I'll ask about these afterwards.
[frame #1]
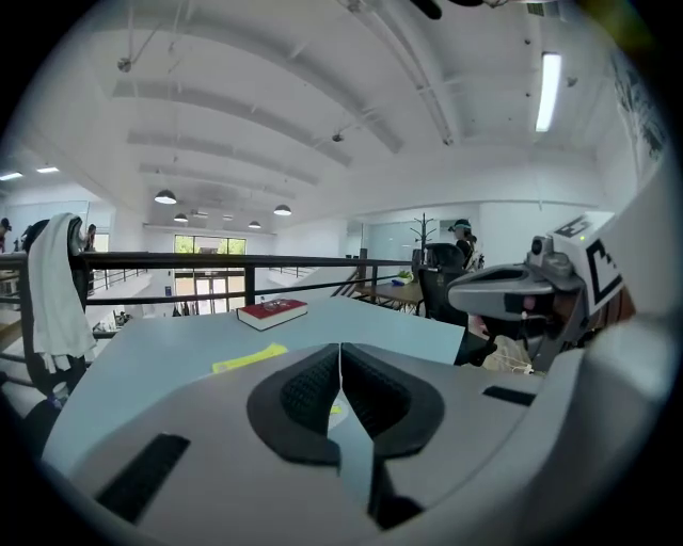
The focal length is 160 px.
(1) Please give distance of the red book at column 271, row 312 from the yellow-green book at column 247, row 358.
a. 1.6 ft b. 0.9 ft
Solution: b
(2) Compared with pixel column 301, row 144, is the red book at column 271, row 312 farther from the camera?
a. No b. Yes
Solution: a
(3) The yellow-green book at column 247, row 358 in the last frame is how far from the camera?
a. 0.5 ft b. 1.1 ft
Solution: b
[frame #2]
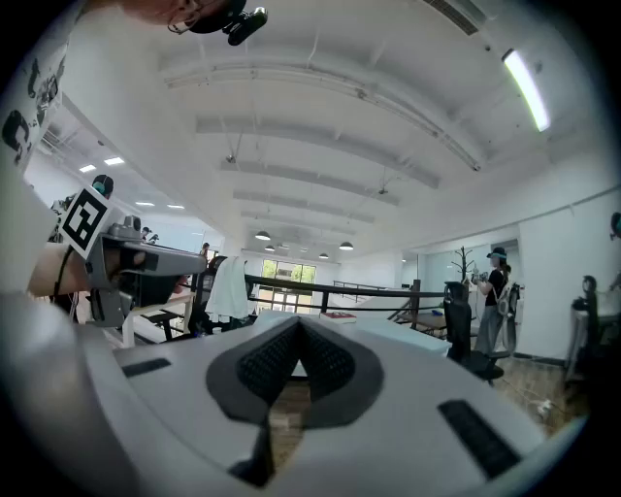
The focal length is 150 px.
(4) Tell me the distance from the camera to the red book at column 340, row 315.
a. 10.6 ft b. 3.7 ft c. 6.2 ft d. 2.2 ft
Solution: b
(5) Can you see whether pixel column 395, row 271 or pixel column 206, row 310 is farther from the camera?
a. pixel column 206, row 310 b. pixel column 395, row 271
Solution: b
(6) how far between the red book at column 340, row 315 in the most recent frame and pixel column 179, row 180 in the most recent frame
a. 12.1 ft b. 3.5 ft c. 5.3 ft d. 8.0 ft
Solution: a
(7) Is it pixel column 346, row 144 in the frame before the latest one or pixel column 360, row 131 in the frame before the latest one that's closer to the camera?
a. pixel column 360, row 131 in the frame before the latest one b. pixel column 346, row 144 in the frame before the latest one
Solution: a
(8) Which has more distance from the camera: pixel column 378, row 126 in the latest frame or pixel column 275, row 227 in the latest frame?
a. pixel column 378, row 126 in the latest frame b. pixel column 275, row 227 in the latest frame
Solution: b
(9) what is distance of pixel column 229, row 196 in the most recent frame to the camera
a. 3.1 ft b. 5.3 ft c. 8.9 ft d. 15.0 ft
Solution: d
